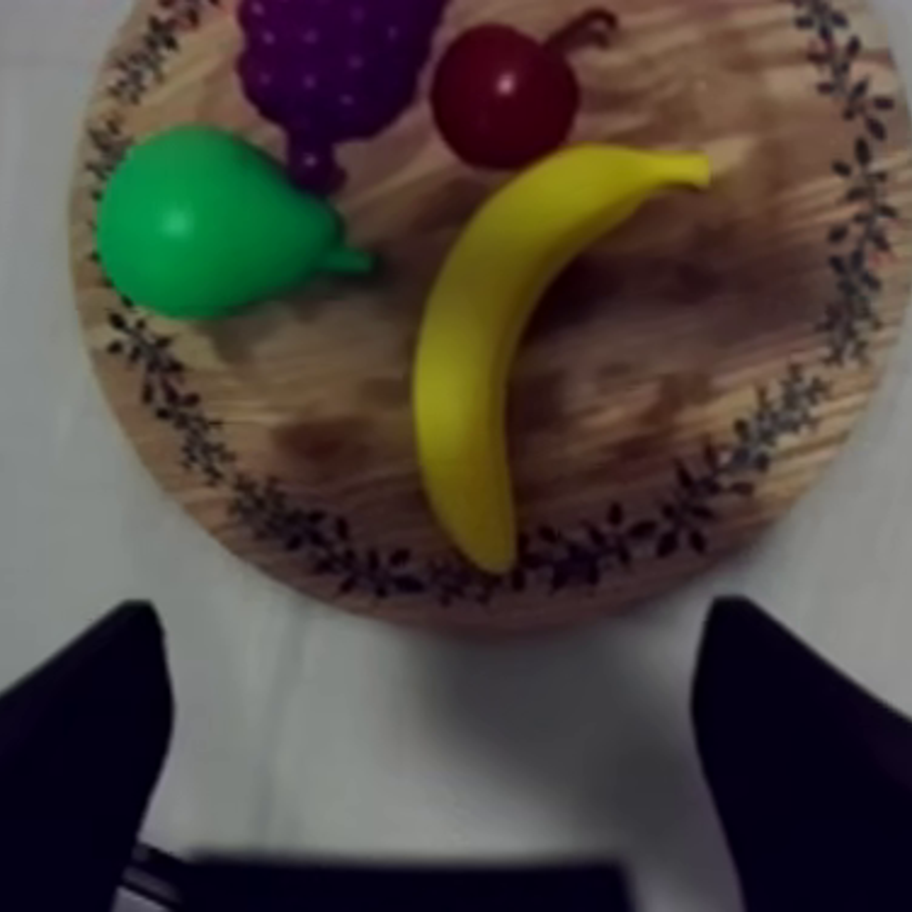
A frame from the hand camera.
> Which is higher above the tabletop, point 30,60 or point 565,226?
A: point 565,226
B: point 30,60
A
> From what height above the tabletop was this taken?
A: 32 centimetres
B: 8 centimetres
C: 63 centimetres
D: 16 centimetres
A
